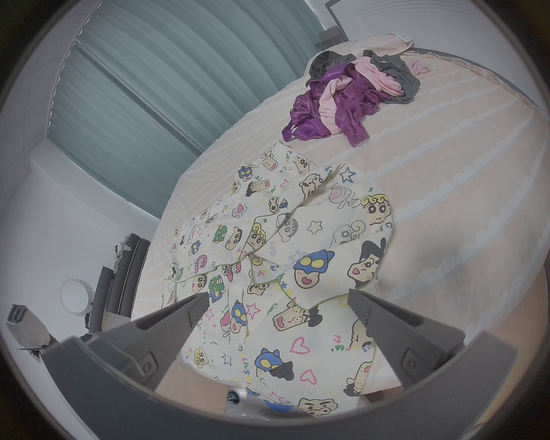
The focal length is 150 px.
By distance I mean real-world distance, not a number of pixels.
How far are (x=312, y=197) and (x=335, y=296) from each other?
0.15 meters

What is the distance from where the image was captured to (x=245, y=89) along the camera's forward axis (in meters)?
1.06

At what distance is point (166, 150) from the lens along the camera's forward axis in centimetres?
136.1

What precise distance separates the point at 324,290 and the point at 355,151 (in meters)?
0.23

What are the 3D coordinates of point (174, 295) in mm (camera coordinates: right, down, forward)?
(-274, 206, 331)

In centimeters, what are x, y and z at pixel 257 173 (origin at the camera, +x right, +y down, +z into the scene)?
(-4.1, -11.5, 35.2)

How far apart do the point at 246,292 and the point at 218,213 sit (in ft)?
0.81

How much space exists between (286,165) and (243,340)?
0.32 metres

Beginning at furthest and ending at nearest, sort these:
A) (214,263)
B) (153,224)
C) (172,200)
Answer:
1. (153,224)
2. (172,200)
3. (214,263)

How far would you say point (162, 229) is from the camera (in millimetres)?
793

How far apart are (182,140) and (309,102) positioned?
1.56 m

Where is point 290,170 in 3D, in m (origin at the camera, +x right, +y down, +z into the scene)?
(0.034, -0.104, 0.300)

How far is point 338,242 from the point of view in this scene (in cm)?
16.2

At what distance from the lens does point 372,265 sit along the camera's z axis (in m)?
0.13

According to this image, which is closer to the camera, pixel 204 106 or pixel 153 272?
pixel 153 272

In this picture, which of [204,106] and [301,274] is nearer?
[301,274]

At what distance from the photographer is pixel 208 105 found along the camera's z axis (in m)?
1.12

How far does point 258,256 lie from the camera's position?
0.802ft

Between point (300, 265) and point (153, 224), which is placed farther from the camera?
point (153, 224)

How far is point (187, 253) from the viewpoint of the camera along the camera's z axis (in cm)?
39.8

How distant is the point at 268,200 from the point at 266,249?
95 millimetres

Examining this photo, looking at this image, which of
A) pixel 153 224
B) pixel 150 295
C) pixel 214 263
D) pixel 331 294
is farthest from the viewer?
pixel 153 224

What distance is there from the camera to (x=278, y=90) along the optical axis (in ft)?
3.61
